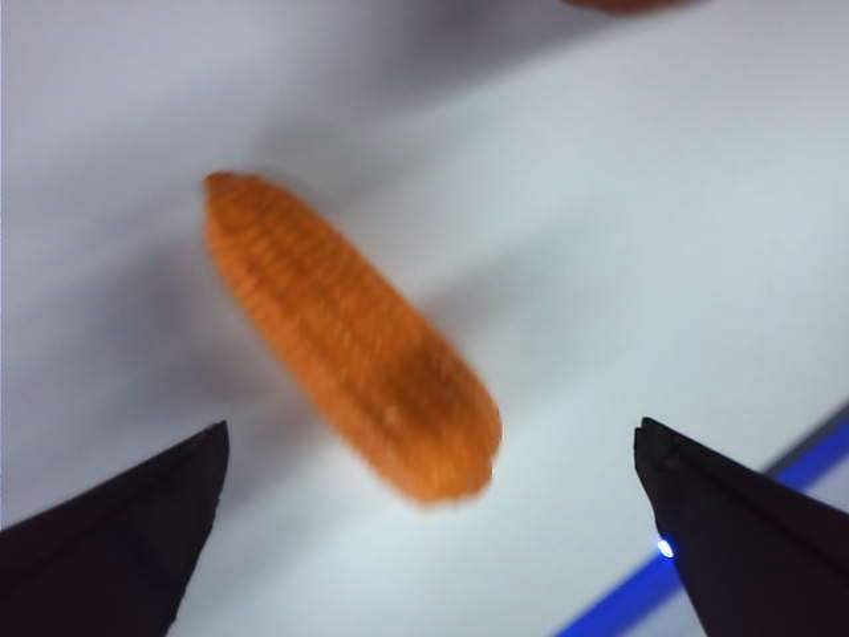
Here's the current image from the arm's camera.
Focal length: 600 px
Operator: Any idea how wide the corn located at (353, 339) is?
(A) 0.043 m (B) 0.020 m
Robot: (A)
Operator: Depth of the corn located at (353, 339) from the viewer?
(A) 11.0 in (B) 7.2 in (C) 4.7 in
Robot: (B)
